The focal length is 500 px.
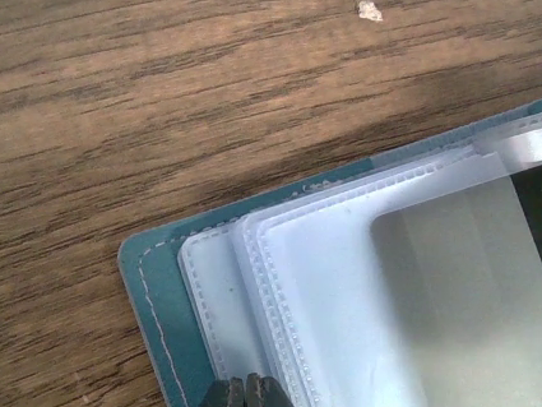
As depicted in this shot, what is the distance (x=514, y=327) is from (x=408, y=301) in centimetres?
2.2

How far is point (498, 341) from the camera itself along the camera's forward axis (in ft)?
0.323

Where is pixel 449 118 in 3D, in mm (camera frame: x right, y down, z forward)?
(43, -21, 124)

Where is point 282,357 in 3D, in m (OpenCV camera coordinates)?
(0.002, 0.029, 0.093)

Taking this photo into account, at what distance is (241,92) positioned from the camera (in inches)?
4.32

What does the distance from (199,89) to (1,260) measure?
2.07 inches

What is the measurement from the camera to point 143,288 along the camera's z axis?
0.096 m

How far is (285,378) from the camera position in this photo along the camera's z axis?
0.306ft

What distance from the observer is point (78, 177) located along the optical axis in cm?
9.7

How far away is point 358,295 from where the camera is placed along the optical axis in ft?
0.315

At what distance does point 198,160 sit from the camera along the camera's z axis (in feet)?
0.345

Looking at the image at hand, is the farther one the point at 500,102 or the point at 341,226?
the point at 500,102

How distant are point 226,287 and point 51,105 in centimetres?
5.0

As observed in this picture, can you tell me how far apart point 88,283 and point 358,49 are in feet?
0.263

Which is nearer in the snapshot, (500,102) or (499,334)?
(499,334)

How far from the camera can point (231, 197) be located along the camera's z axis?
0.348ft

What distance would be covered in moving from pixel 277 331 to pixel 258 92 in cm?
5.2

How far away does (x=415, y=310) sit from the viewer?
97mm

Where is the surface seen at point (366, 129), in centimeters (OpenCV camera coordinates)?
(2.2, -1.7, 11.7)

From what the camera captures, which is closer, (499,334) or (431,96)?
(499,334)

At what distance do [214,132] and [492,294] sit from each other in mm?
65
